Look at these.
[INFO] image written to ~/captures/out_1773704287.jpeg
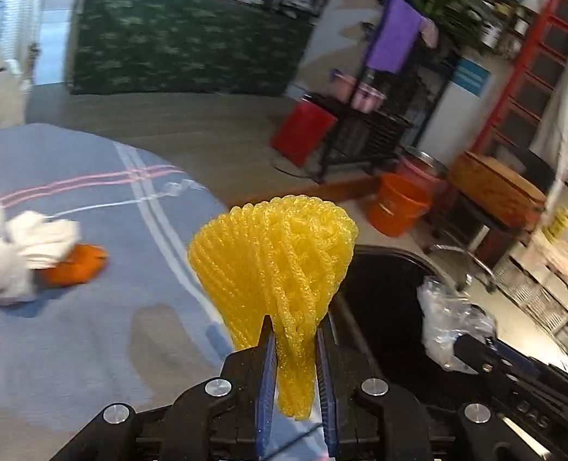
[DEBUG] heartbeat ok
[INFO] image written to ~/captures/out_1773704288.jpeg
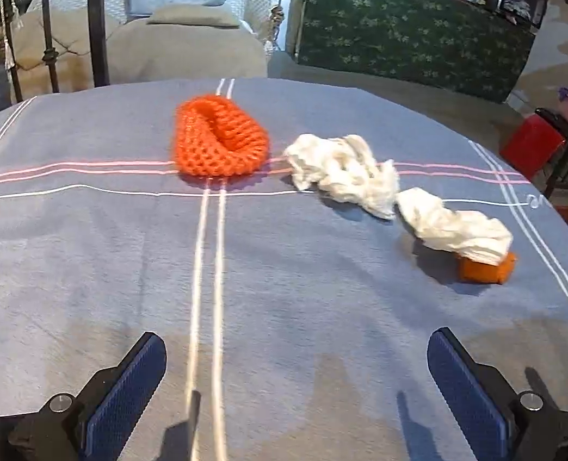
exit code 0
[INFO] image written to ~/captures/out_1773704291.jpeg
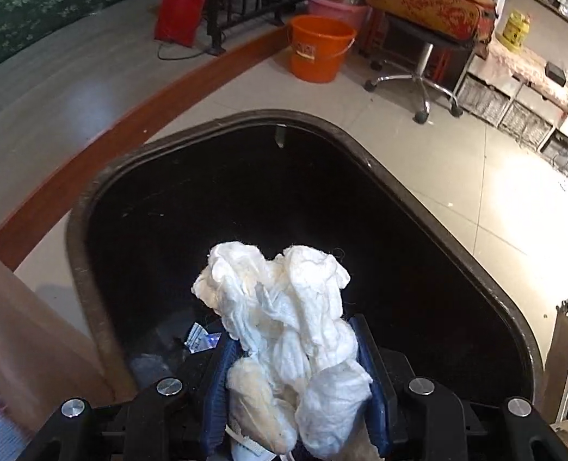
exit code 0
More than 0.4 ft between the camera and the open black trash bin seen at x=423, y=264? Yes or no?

Yes.

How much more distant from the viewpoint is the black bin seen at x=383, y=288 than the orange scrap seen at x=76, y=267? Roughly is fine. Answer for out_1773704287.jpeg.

It's 1 ft farther away.

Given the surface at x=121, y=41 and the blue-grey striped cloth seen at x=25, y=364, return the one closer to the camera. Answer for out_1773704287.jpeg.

The blue-grey striped cloth seen at x=25, y=364.

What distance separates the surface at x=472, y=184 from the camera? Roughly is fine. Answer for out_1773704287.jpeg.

Looks like 5 ft.

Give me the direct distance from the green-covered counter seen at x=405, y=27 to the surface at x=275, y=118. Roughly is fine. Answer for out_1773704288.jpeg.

Roughly 7 ft.

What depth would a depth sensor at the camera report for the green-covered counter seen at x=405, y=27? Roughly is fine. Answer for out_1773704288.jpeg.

It's 6 ft away.

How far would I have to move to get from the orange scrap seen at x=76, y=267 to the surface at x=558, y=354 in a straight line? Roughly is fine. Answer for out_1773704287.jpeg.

They're about 7 ft apart.

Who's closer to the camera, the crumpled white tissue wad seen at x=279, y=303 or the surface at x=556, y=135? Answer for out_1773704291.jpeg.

the crumpled white tissue wad seen at x=279, y=303

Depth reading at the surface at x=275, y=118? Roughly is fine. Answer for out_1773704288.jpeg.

It's about 1 ft away.

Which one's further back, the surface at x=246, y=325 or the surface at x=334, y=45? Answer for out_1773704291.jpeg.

The surface at x=334, y=45, by depth.

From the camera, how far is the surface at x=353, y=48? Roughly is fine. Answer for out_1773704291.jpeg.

The camera is 5 ft from the surface at x=353, y=48.

